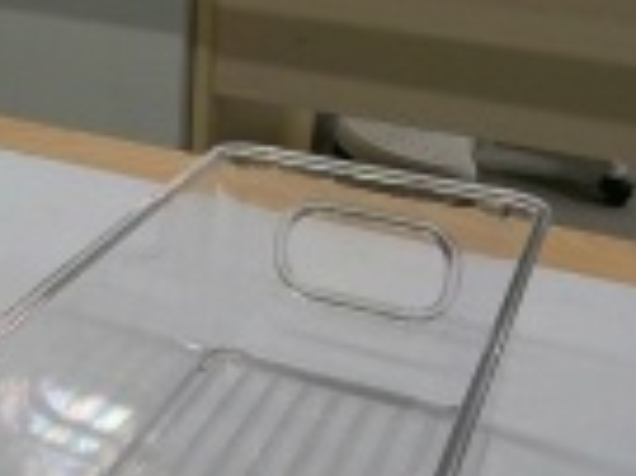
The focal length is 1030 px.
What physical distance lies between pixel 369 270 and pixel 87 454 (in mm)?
173

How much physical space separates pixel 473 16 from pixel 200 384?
1212 millimetres

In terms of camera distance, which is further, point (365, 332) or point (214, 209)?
point (365, 332)

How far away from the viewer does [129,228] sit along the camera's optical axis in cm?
26.0

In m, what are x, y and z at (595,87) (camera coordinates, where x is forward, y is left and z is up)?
(1.447, -0.355, 0.194)

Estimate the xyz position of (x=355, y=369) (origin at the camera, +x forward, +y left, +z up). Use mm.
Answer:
(340, -11, -43)

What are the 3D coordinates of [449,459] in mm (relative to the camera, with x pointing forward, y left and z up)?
(181, -22, -39)

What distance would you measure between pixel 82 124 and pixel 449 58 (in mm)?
596

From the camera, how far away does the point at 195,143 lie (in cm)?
164.6

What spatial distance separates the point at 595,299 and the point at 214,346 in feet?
0.512

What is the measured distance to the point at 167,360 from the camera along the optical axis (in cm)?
31.1

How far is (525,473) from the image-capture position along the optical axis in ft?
0.989

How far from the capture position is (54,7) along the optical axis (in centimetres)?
160.8

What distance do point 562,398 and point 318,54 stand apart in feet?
4.109

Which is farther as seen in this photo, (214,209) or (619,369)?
(619,369)

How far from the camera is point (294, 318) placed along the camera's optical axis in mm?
355

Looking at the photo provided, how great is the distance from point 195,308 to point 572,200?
1.911 m

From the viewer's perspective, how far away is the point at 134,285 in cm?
27.1

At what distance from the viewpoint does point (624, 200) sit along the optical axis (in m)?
2.170

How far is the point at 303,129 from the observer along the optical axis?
6.497 ft
